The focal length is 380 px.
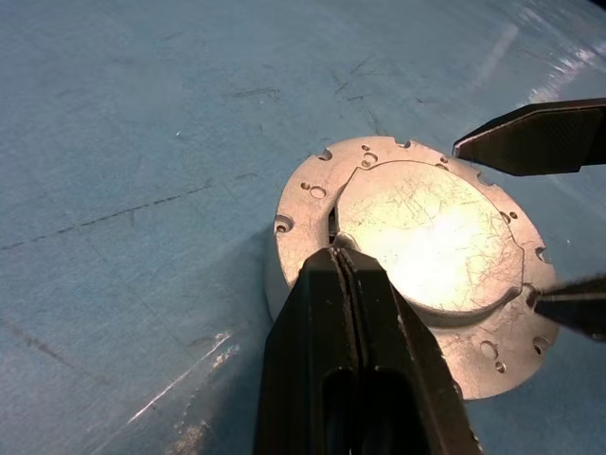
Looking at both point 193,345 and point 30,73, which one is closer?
point 193,345

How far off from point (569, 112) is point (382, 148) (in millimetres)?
69

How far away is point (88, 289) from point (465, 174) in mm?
142

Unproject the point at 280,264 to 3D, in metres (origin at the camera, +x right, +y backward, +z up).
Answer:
(-0.006, -0.106, -0.010)

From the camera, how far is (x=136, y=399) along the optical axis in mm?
107

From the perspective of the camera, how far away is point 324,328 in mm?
64

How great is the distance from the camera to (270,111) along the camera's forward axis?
0.669ft

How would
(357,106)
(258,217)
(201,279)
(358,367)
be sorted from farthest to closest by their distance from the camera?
(357,106) > (258,217) > (201,279) > (358,367)

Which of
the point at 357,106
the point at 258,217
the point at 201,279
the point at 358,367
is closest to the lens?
the point at 358,367

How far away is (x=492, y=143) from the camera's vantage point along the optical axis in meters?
0.145

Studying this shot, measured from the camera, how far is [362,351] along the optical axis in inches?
2.48

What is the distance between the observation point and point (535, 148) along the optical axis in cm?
14.3

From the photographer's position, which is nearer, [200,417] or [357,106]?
[200,417]

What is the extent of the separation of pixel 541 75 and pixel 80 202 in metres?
0.410

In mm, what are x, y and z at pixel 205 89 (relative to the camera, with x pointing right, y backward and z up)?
(-52, -200, 75)

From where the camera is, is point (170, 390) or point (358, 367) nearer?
point (358, 367)

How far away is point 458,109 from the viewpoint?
0.883ft

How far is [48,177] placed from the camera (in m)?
0.142

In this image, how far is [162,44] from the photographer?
213mm

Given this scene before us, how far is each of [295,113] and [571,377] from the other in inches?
7.19

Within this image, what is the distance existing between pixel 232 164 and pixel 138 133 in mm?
44

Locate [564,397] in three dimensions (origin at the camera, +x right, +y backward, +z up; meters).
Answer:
(0.107, -0.151, -0.069)

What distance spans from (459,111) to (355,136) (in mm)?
104
